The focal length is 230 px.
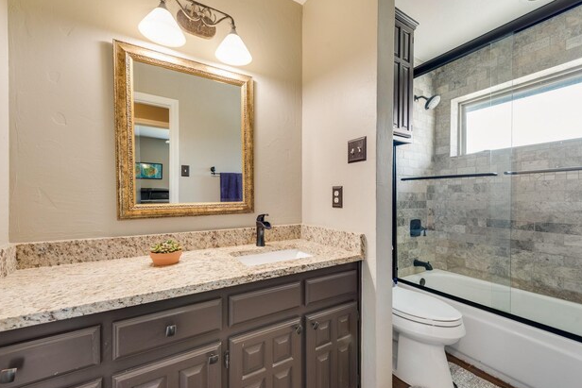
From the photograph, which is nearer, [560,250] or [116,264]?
[116,264]

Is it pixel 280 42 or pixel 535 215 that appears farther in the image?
pixel 535 215

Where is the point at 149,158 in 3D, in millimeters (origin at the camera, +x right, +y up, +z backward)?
(-761, 195, -1266)

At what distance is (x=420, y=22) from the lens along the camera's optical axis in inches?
76.5

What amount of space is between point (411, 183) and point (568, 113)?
4.09 feet

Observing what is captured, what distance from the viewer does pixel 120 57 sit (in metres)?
1.17

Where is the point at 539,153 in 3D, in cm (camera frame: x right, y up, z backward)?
(211, 35, -197)

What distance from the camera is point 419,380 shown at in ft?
4.75

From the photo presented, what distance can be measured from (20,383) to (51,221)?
67 centimetres

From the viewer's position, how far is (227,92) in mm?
1484

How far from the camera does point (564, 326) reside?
5.25ft

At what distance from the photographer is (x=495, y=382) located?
5.02 feet

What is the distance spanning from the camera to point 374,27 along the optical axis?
3.93ft

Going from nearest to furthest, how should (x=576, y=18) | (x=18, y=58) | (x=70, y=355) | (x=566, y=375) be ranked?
(x=70, y=355) < (x=18, y=58) < (x=566, y=375) < (x=576, y=18)

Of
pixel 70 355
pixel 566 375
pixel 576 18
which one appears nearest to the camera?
pixel 70 355

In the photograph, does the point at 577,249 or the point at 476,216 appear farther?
the point at 476,216

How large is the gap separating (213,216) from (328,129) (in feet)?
3.01

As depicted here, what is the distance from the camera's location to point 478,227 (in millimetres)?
2280

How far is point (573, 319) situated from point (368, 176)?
1.94 metres

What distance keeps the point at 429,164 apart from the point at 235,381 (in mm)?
2595

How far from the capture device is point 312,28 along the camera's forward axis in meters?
1.66

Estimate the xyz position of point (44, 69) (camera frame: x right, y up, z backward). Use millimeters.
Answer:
(-1092, 555, -1041)

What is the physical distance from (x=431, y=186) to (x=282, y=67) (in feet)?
6.37
